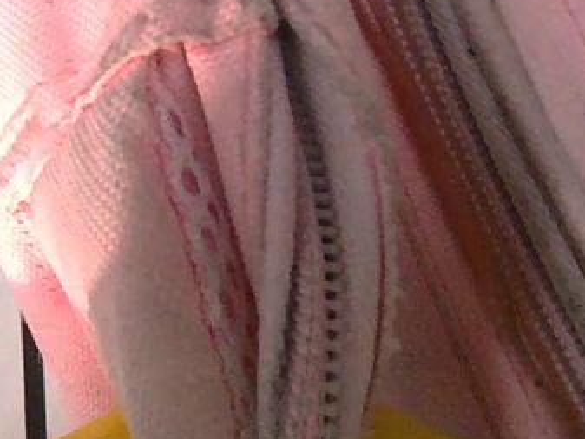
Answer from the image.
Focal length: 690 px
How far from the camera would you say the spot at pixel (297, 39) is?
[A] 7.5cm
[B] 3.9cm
A
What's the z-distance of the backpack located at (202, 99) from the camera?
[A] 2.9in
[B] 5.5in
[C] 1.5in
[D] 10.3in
A
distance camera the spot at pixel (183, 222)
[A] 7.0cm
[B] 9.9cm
A
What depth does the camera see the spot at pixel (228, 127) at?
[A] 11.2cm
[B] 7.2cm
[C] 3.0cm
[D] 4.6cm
B
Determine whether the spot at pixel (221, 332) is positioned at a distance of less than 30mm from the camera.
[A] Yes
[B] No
B
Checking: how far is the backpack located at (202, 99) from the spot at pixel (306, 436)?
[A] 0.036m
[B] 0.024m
A
